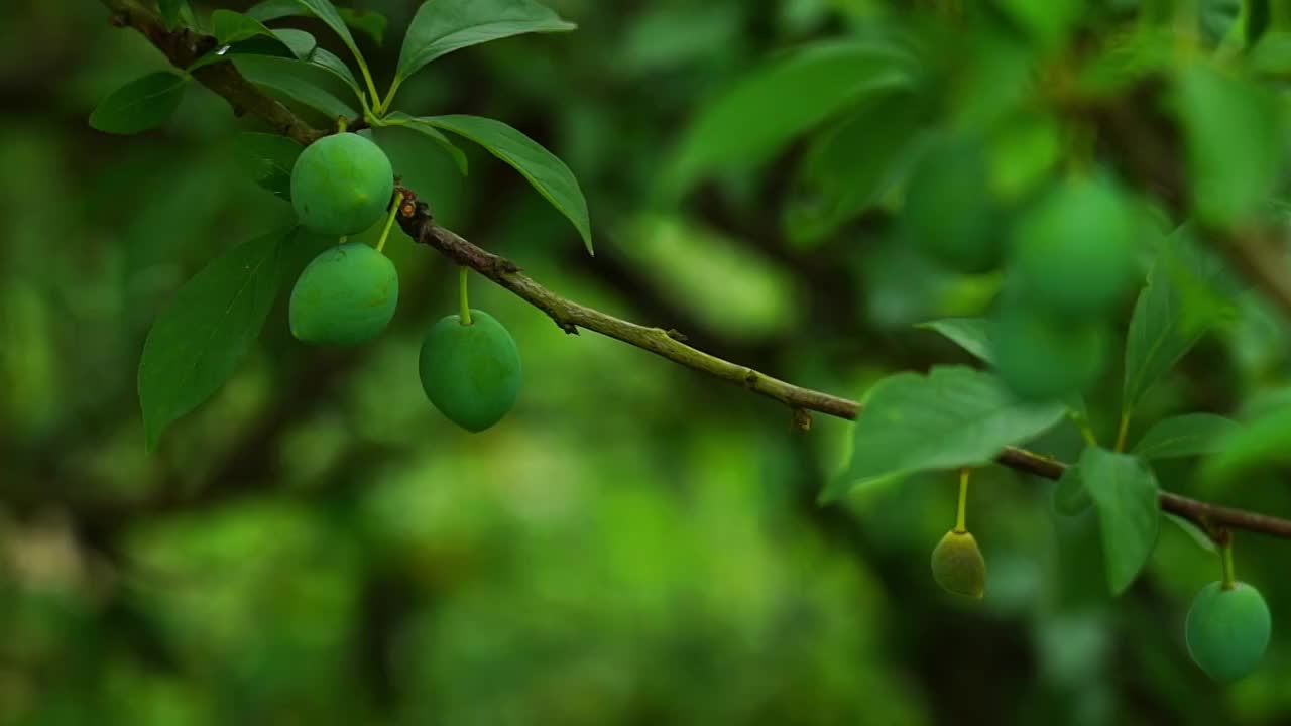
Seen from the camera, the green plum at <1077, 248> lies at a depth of 19 inches.
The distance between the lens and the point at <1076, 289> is 20 inches.
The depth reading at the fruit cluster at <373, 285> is 25 inches.
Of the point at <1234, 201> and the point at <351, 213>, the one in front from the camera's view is the point at <1234, 201>.
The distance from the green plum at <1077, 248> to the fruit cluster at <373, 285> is 9 inches.
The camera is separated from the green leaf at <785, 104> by 22 inches.
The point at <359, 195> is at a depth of 25 inches.
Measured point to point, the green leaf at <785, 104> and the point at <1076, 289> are 4 inches apart.
